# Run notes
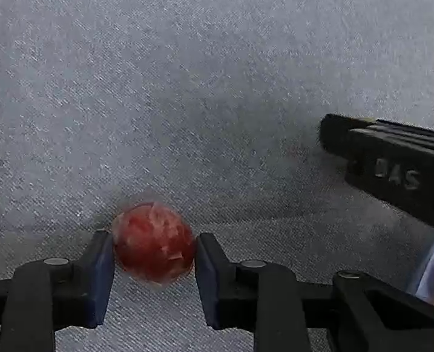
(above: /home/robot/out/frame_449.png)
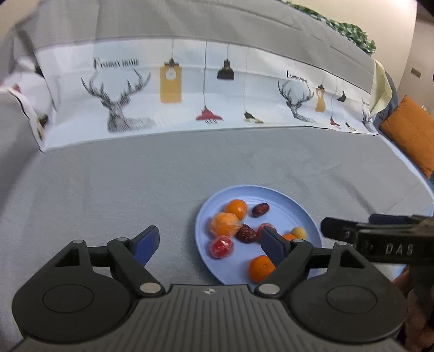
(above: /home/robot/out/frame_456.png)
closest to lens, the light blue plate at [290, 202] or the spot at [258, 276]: spot at [258, 276]
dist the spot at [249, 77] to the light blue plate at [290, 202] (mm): 449
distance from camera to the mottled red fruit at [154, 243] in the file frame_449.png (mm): 147
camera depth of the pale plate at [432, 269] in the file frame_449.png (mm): 213
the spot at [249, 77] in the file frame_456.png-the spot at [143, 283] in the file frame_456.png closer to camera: spot at [143, 283] in the file frame_456.png
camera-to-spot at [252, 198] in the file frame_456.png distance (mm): 351
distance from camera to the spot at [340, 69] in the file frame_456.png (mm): 684
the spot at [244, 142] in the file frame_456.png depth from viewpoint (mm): 500
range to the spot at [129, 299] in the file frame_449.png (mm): 176
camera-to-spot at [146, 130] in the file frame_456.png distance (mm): 470
